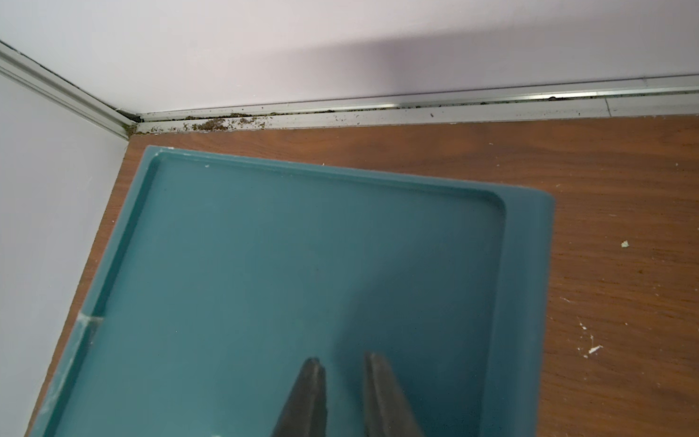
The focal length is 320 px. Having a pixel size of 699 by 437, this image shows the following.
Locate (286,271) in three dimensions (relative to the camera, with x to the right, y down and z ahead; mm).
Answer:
(-25, 19, 124)

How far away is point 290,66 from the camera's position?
1.128 feet

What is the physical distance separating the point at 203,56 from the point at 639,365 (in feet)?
1.586

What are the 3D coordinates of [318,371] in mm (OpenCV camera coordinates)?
(-8, 37, 86)

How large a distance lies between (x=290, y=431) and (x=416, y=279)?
0.058 meters

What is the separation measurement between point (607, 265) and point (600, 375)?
0.272 feet

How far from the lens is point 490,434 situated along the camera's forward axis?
0.284 ft

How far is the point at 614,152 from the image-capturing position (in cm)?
31.1

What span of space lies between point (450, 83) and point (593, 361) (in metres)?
0.262

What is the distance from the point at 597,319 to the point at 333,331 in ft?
0.878

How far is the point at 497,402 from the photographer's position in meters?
0.088

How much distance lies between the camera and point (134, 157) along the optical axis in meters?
0.545

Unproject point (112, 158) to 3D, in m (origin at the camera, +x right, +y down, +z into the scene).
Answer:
(-0.442, -0.104, 0.552)

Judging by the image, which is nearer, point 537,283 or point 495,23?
point 537,283

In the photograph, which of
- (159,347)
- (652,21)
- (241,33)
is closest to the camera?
(159,347)

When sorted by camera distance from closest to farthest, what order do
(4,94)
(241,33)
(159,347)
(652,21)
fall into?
(159,347)
(652,21)
(241,33)
(4,94)

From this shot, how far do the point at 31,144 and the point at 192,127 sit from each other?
0.236 meters

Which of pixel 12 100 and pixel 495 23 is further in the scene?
pixel 12 100

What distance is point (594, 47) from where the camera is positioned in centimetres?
27.8

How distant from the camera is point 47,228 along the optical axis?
47.8 centimetres

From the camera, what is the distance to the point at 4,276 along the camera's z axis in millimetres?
436

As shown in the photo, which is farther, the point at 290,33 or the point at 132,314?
the point at 290,33

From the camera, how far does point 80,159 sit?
0.506 metres
